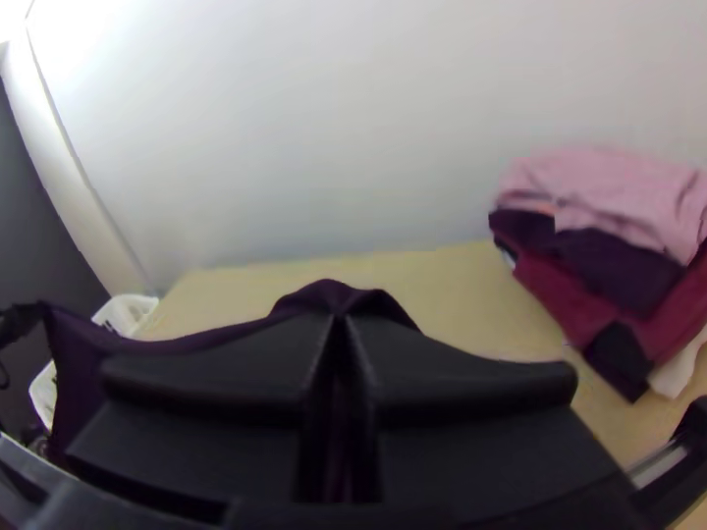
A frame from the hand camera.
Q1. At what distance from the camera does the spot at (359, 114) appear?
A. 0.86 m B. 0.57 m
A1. B

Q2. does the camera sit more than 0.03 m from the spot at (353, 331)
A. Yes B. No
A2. A

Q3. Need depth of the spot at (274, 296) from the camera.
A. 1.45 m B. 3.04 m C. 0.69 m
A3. C

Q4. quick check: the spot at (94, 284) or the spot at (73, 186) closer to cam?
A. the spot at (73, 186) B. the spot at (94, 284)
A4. A

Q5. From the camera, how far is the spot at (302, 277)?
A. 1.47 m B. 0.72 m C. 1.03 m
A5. B

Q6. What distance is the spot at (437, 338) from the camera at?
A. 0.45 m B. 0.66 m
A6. A

